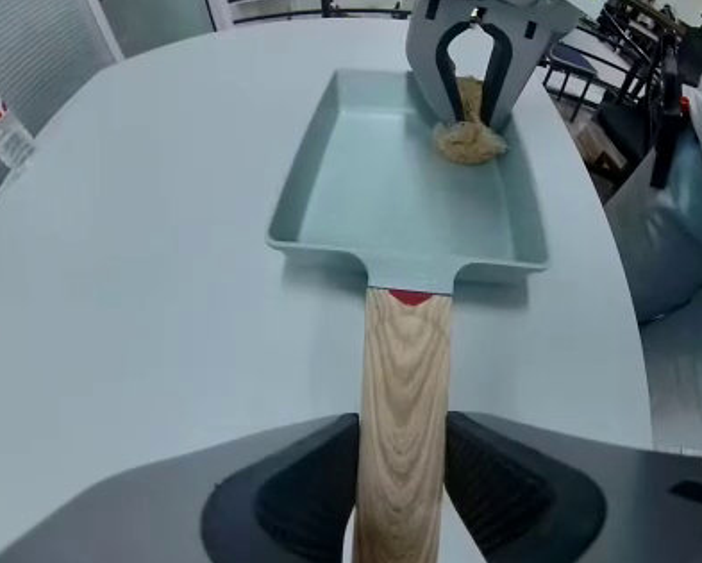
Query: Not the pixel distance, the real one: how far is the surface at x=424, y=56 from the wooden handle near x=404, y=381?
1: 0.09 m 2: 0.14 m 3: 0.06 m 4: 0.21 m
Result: 4
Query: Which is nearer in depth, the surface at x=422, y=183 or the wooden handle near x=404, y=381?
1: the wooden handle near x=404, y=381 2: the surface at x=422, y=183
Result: 1
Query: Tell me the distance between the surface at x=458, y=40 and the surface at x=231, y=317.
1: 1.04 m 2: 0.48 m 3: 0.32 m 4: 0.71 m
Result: 2
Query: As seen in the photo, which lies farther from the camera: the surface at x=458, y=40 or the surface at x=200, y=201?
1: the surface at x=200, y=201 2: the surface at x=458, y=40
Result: 2
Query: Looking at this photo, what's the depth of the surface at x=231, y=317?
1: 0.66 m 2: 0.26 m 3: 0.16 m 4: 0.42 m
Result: 3
